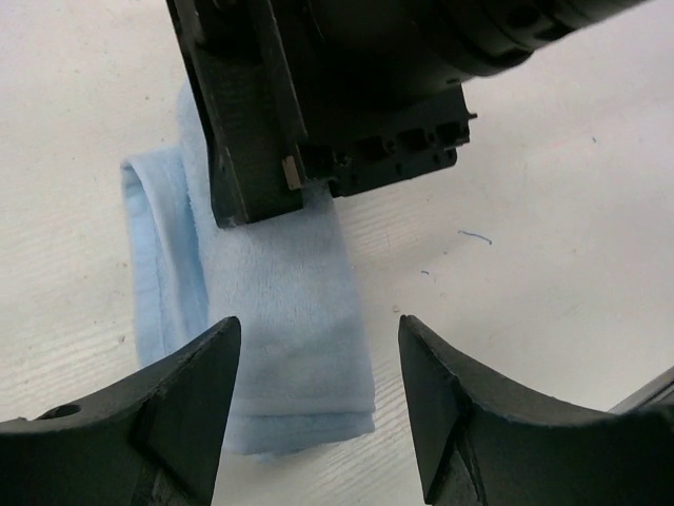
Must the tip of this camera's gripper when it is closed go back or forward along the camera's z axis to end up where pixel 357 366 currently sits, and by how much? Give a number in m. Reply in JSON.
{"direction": "forward", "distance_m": 0.033}

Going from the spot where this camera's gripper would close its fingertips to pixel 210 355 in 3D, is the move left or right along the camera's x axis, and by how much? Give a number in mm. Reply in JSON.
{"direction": "left", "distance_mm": 25}

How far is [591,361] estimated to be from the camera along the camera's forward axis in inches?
10.43

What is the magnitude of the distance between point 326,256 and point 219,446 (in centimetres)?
8.7

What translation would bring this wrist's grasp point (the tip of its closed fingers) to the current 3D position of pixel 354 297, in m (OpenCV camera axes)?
(0.018, -0.008, 0.038)

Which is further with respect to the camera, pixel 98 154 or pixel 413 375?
pixel 98 154

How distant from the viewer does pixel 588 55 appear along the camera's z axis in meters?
0.338

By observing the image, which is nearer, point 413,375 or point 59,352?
point 413,375

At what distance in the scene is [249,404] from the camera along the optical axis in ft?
0.554

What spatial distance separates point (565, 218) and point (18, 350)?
344 mm

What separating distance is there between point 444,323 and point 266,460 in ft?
0.421

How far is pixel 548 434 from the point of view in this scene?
0.047 meters

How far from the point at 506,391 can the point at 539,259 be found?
224 mm

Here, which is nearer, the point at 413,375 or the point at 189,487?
the point at 189,487

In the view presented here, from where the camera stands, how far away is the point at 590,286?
0.280 metres

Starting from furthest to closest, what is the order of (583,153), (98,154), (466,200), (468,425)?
(583,153) → (466,200) → (98,154) → (468,425)

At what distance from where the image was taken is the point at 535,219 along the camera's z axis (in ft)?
0.936

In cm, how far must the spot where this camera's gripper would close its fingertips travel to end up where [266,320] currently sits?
3.1

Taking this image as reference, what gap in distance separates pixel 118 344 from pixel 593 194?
1.089ft

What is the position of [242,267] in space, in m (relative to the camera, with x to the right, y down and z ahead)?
(-0.038, 0.003, 0.177)

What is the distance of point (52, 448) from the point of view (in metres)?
0.051

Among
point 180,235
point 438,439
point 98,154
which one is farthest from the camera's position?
point 98,154

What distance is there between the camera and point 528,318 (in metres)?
0.265

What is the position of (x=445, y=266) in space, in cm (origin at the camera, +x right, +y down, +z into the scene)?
(7.3, 0.4, 26.4)

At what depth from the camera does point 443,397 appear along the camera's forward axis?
3.60 inches

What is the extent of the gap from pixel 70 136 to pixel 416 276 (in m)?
0.225

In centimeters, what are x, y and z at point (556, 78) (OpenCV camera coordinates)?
(18.1, -14.6, 32.4)
